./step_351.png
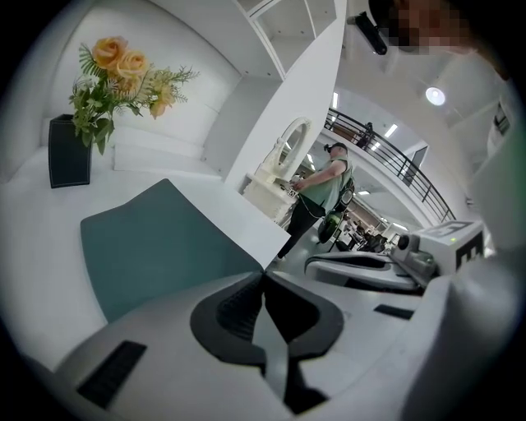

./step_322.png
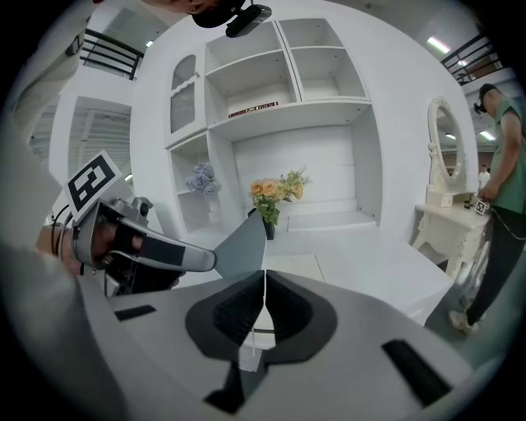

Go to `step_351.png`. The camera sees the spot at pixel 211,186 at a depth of 44.1 cm.
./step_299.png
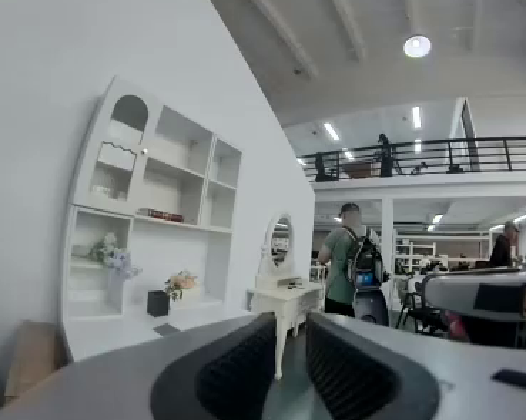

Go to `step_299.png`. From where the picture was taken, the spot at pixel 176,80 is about 141.1 cm away.
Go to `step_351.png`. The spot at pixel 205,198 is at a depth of 34.4 cm.
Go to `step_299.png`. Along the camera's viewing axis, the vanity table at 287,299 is 180.8 cm out.
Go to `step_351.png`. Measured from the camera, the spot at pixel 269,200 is 105.8 cm away.
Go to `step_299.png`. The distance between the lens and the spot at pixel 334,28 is 389.4 cm.
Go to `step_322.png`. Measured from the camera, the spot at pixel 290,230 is 54.6 cm away.
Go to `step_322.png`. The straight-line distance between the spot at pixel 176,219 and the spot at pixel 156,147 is 70.2 cm.
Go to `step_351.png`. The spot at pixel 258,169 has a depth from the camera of 118.3 cm.
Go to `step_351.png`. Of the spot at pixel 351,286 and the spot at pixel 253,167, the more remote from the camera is the spot at pixel 253,167.
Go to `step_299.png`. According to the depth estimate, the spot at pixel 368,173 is 483.4 cm from the camera.
